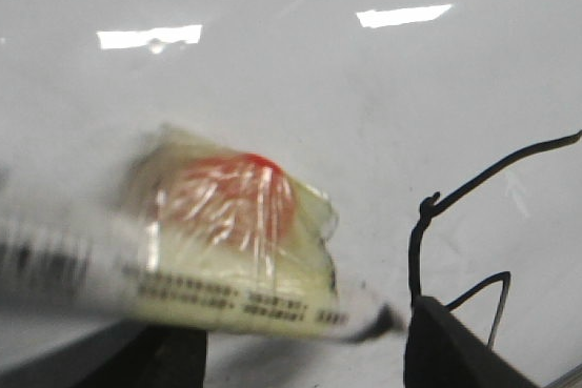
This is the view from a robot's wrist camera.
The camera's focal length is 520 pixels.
camera-to-marker located at (x=234, y=279) distance: 3.7 in
gripper centering move for the marker located at (x=234, y=279): left: 0.5 in, up: 0.9 in
